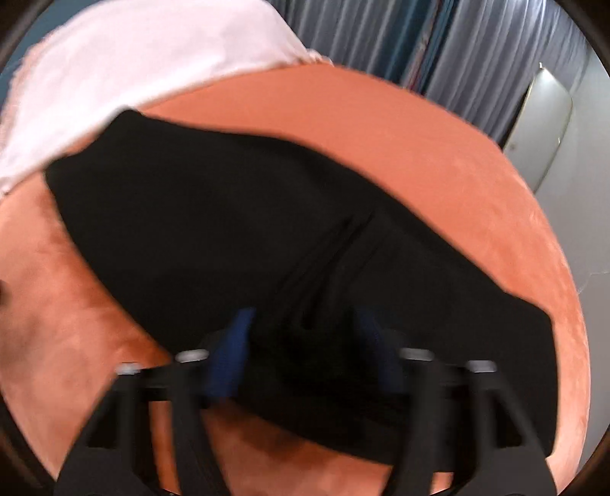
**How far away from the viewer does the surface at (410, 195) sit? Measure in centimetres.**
Its depth is about 28.5 cm.

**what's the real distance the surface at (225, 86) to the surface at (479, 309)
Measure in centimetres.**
Straight line: 71.4 cm.

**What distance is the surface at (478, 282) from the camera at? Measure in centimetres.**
19.1 cm from the camera.

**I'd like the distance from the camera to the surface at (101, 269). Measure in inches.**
Somewhere near 5.1 in.

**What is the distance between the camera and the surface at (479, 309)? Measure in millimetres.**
Around 169 mm.

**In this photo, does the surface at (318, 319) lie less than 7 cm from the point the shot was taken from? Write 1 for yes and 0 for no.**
0

